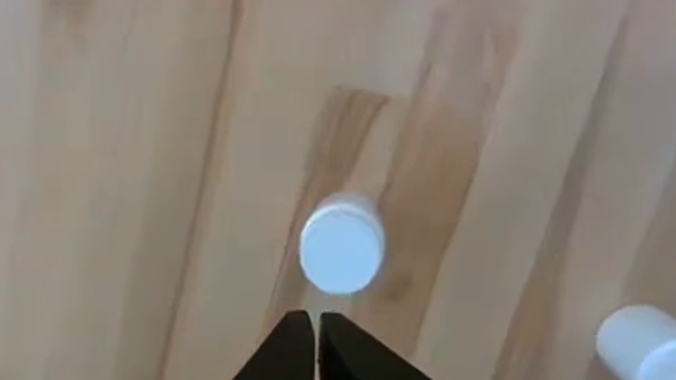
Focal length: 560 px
d_depth(the surface at column 229, row 195, the surface at column 370, row 246) = 6.9 cm
the surface at column 286, row 188 camera distance = 31.5 cm
3D distance between the surface at column 183, row 28 and the surface at column 229, row 195 = 9.5 cm
the surface at column 277, row 23 range from camera = 30.3 cm
sensor-to-surface at column 164, row 73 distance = 30.9 cm
dist the surface at column 286, row 188 to the surface at column 370, row 246 = 8.4 cm
